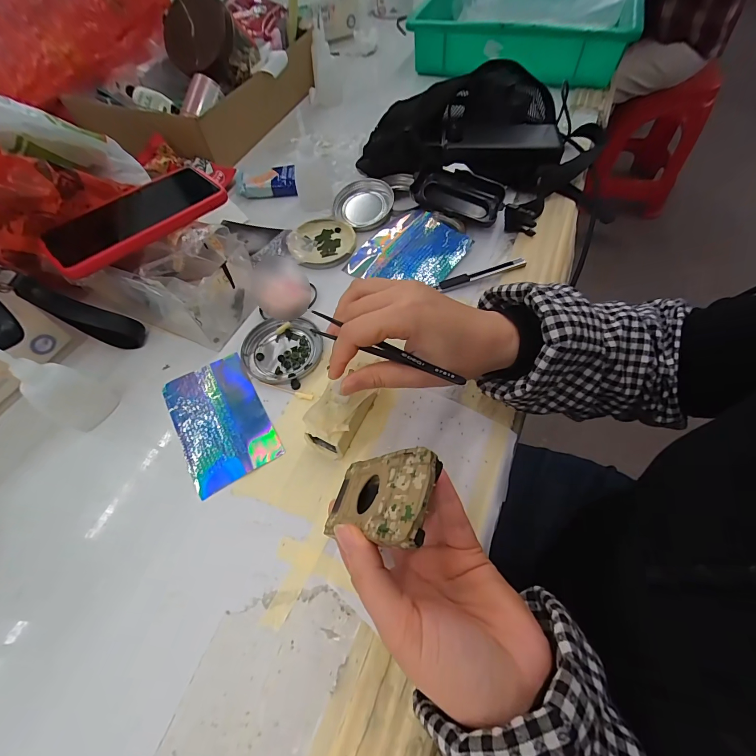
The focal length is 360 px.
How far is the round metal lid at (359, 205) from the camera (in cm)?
46.2
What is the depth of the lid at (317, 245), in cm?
43.5
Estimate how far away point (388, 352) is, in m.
0.248
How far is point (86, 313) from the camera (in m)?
0.329
